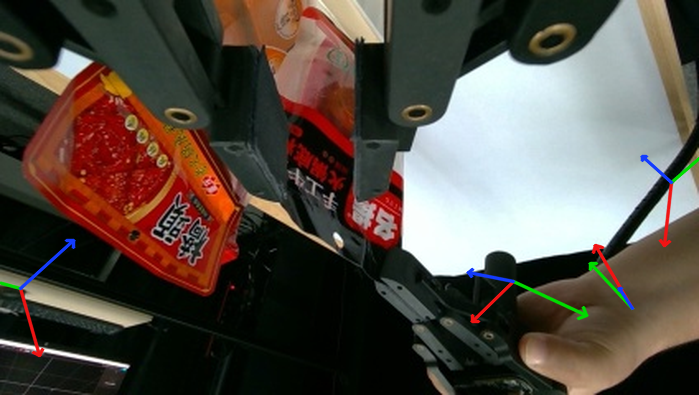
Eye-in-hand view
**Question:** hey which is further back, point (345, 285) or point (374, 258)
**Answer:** Point (345, 285), it's more distant.

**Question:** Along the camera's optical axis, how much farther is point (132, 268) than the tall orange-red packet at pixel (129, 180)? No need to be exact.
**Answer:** Approximately 1639mm.

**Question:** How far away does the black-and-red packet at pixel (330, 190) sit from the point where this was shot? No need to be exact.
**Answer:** About 190mm.

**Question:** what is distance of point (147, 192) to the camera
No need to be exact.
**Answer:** 217mm from the camera.

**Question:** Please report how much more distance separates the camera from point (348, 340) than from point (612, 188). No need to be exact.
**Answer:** Depth difference is 1142mm.

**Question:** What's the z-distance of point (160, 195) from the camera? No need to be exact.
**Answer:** Around 229mm.

